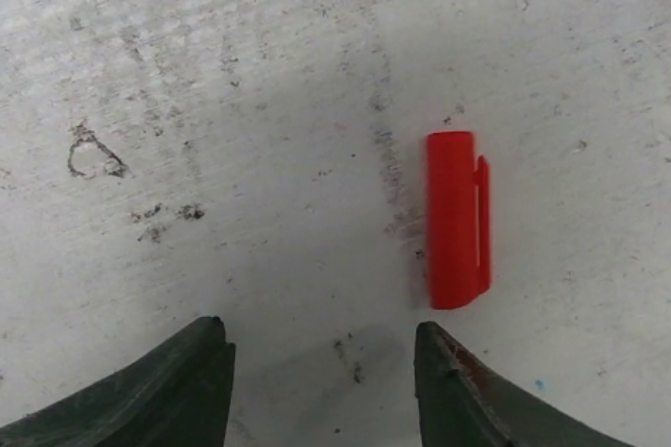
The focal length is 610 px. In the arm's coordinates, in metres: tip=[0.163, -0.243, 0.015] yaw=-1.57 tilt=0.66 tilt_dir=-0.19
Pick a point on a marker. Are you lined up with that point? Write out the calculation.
Marker: at (456, 170)
Where the gripper would land, going straight down: (316, 324)
Offset right in the picture: about 0.033 m
Offset up in the picture: about 0.039 m
Picture right, in the arm's axes = (cos(yaw), sin(yaw)) = (cos(-1.57), sin(-1.57)) = (0.001, -1.000)
Picture up, in the arm's axes = (-sin(yaw), cos(yaw)) = (1.000, 0.001)
Move = offset right * picture right + offset up * picture up = 0.033 * (0.001, -1.000) + 0.039 * (1.000, 0.001) = (0.039, -0.033) m
Target = tip + move = (0.163, -0.243) + (0.039, -0.033) = (0.202, -0.276) m
Length of the move = sqrt(0.039^2 + (-0.033)^2) = 0.051 m
Lined up (within 0.02 m)? 0.051 >= 0.02, so no
